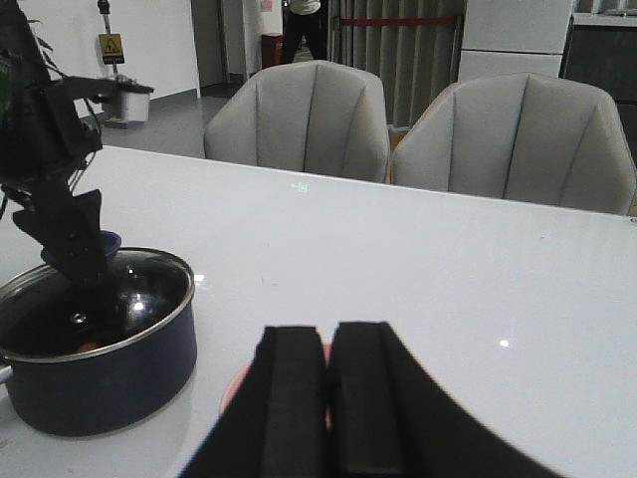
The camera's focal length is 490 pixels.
**Determine whether the point at x=430, y=152 is located at a distance greater than 2000 millimetres from the camera.**
no

**Determine whether the point at x=16, y=416 is located at a distance greater than 1000 millimetres from the camera.**
no

**Determine whether the point at x=275, y=376 is located at a distance greater than 200 millimetres from the camera.**
no

**Determine whether the point at x=226, y=220 is located at a distance greater than 330 millimetres from the camera.**
yes

